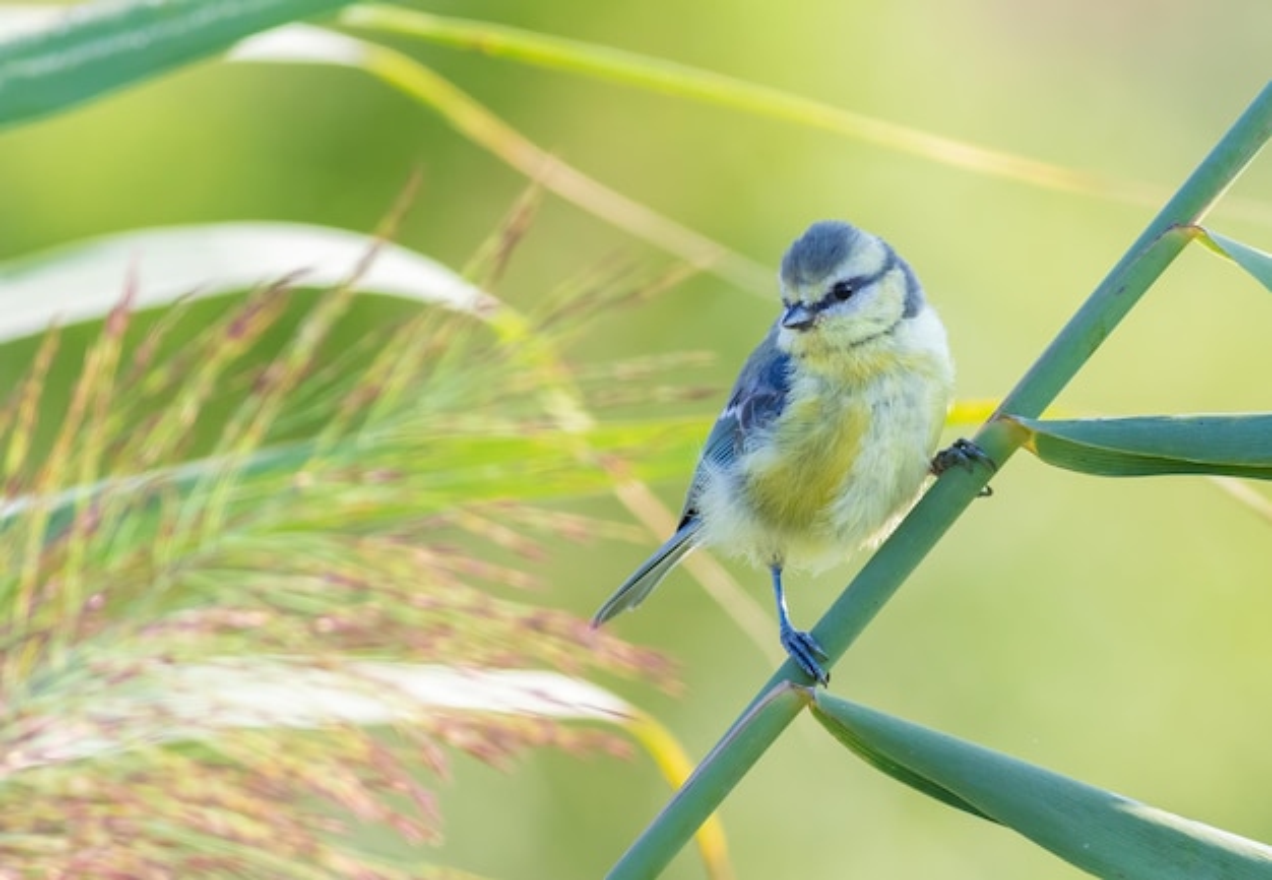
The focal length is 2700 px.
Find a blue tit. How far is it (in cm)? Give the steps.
Position in the image: (819, 425)
Opposite edges: (596, 624), (897, 259)
Apparent span = sqrt((897 - 596)^2 + (624 - 259)^2) = 473 px
Physical span: about 11.0 cm
Distance = focal length * physical span / apparent span = 2700 * 11.0 / 473 = 62.8 cm
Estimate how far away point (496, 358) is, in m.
0.55
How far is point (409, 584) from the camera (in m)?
0.52
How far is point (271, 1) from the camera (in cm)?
51.5
